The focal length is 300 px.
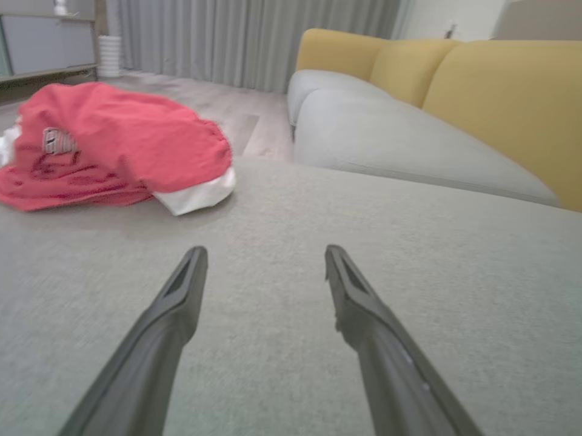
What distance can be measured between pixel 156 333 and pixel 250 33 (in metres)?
3.80

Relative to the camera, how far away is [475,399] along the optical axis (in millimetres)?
167

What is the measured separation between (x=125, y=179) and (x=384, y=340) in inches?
10.31

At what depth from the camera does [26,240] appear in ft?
0.68

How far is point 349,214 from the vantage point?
313 mm

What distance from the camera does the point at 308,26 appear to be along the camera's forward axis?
3230mm

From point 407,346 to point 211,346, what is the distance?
12.9 centimetres

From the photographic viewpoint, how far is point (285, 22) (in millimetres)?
3204

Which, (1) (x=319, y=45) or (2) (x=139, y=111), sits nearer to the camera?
(2) (x=139, y=111)

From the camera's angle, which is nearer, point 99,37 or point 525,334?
point 525,334

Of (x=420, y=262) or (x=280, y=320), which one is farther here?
(x=420, y=262)

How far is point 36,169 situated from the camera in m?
0.23

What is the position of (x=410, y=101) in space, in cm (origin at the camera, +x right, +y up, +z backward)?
(65.1, 63.7, -169.3)

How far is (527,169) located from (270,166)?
0.82m

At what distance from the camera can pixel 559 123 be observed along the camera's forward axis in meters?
0.79

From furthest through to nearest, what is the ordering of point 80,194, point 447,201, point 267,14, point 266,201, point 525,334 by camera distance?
point 267,14, point 447,201, point 266,201, point 80,194, point 525,334

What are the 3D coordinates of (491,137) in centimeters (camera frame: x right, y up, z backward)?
(66.3, 26.5, -103.3)

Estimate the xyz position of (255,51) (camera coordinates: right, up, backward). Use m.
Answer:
(-0.396, 1.859, -3.328)

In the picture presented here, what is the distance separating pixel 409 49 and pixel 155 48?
2.83 meters

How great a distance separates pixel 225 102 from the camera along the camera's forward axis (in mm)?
2586

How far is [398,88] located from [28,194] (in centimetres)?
204.2

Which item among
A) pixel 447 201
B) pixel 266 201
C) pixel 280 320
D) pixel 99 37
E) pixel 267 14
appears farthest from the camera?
pixel 267 14

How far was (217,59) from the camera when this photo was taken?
3.36m
